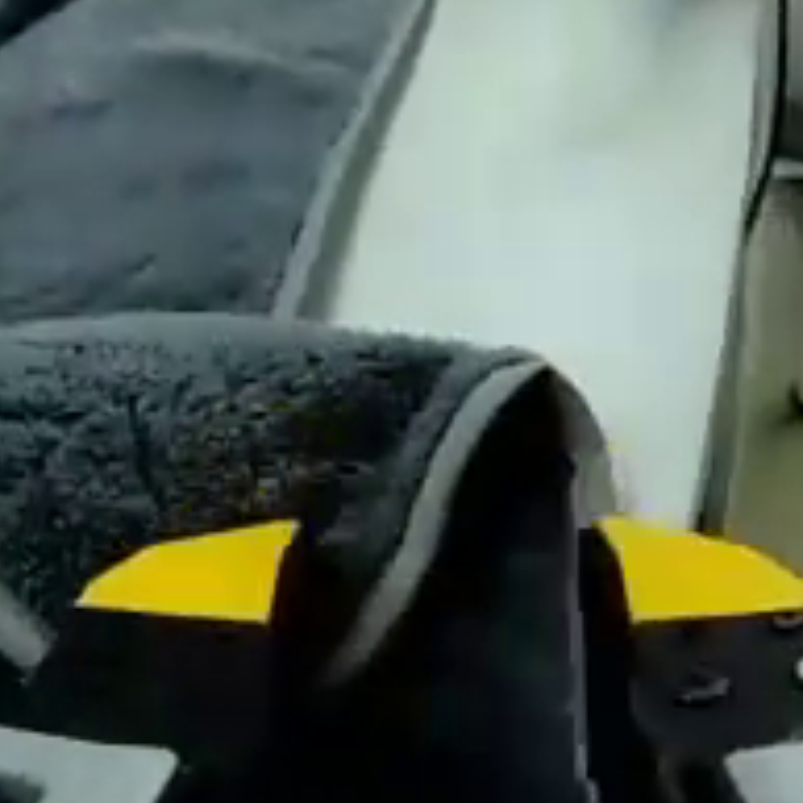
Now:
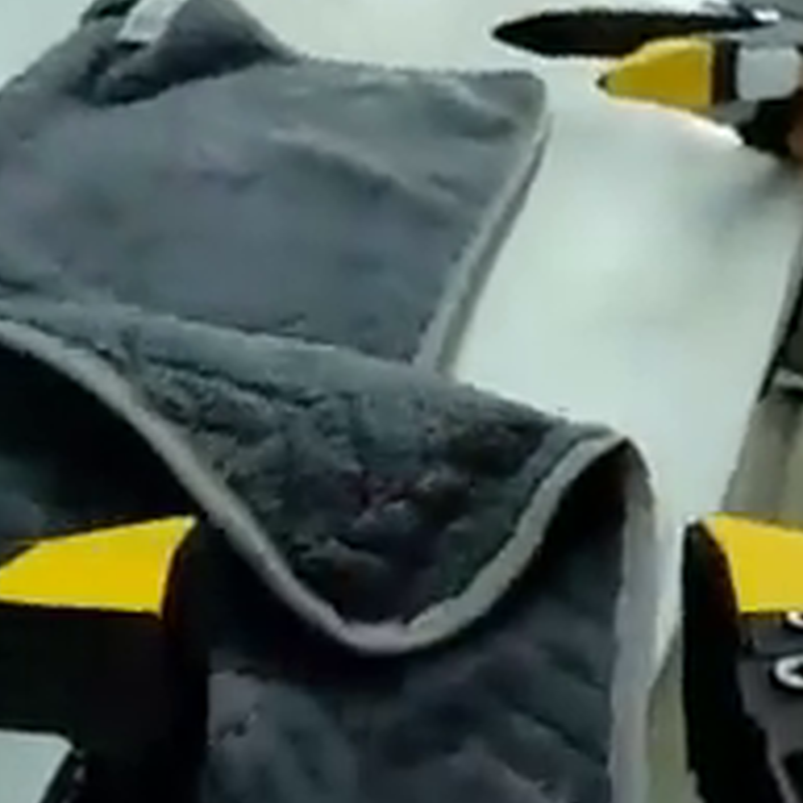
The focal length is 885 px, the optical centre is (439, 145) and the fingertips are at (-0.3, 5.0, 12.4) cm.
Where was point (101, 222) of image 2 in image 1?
out of view
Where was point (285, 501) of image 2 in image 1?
[52, 568]
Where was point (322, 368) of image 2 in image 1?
[111, 356]
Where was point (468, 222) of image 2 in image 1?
[349, 94]
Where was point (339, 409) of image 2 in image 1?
[115, 420]
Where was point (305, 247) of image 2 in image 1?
[165, 168]
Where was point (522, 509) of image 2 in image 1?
[414, 494]
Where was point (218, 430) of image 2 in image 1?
out of view
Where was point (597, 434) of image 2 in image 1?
[508, 362]
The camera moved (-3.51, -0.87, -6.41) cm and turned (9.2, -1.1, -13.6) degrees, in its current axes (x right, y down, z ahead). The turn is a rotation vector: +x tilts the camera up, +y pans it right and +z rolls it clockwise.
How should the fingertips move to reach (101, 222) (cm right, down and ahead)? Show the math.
Same point in image 1: out of view, so can't triangulate
Depth by eye ≈ 32.8 cm
Right of the camera ≈ -13.2 cm
Down from the camera ≈ 3.0 cm
From the fingertips = (right, down, depth) - fingertips = (-13.2, 3.0, 32.8) - (-0.3, 5.0, 12.4) = (-12.9, -2.0, 20.4) cm
Would the fingertips close on that exact spot? no
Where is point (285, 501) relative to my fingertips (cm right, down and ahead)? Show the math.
Same point in image 1: (52, 568)
Lens distortion: too large to triangulate
Depth by eye ≈ 15.8 cm
Right of the camera ≈ -3.0 cm
Down from the camera ≈ 6.8 cm
From the fingertips = (right, down, depth) - fingertips = (-3.0, 6.8, 15.8) - (-0.3, 5.0, 12.4) = (-2.7, 1.8, 3.4) cm
Would the fingertips close on that exact spot? no
